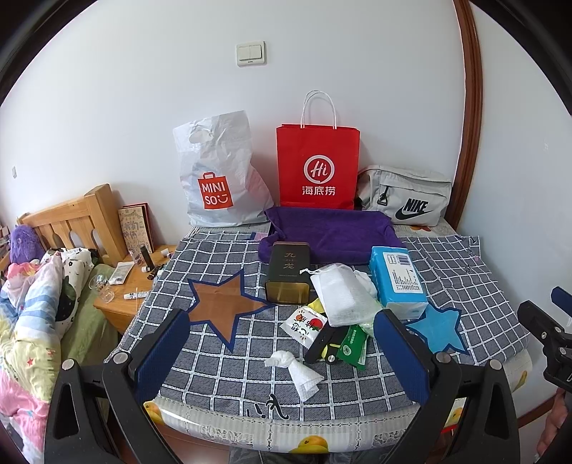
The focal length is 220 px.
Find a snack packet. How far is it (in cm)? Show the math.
Location: (304, 327)
Edges: (290, 314), (318, 334)
Size in the image = √((318 - 290)² + (334 - 314)²) = 34 px
Real size ≈ 5.7 cm
Depth = focal length × real size / size in the image = 220 × 5.7 / 34 = 36.9 cm
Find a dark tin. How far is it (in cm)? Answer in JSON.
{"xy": [288, 273], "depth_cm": 39.0}
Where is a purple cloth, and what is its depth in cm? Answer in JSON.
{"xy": [329, 234], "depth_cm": 58.8}
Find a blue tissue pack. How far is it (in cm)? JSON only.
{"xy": [397, 282], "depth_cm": 36.9}
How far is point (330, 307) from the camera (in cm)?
32.4
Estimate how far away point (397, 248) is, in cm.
44.6
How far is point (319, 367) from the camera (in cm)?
30.5
